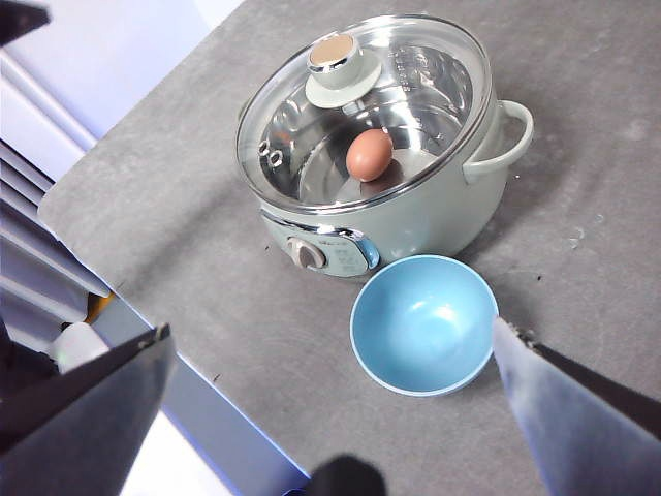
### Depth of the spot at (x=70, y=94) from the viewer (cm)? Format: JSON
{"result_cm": 130.1}

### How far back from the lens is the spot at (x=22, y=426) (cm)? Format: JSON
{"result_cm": 7.6}

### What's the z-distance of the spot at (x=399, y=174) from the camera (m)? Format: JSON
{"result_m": 0.497}

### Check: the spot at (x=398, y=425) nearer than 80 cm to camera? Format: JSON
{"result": true}

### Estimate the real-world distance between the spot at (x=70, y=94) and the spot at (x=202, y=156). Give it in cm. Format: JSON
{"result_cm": 86.4}

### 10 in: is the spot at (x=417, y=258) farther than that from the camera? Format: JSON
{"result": true}

